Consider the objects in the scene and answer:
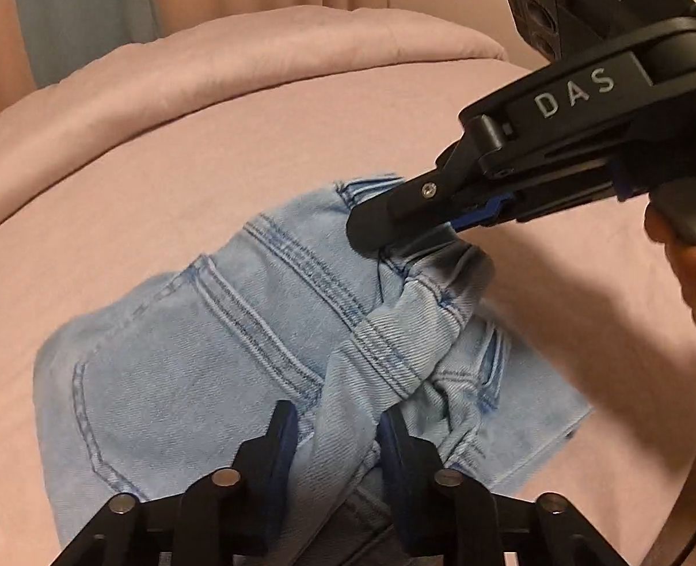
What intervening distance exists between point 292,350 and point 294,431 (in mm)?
29

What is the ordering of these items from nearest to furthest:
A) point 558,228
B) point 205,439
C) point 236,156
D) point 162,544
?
point 162,544 → point 205,439 → point 558,228 → point 236,156

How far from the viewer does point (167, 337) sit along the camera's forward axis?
12.6cm

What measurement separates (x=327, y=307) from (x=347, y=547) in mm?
83

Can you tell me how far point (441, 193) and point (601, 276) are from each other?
0.597 feet

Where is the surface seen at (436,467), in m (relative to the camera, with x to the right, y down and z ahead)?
(0.022, 0.046, 0.080)

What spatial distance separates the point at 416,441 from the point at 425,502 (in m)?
0.02

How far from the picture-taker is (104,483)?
0.310 ft

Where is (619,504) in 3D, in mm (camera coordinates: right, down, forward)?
(130, 99, 107)

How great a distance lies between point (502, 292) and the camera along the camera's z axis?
20.0cm

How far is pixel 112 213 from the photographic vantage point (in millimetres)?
291

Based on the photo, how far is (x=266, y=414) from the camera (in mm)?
111

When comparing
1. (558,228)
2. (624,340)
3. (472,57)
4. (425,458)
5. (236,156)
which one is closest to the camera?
(425,458)

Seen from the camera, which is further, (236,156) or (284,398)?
(236,156)

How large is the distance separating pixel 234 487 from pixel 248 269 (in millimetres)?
83

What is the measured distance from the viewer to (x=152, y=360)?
0.12 metres

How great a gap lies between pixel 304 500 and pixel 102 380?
96 mm

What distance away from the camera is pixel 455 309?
123 mm

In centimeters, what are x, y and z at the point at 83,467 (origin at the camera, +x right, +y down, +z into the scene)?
(-10.5, 6.9, 9.8)

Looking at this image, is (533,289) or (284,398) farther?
(533,289)

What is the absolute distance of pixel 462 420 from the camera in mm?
112

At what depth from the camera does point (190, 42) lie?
0.69 m
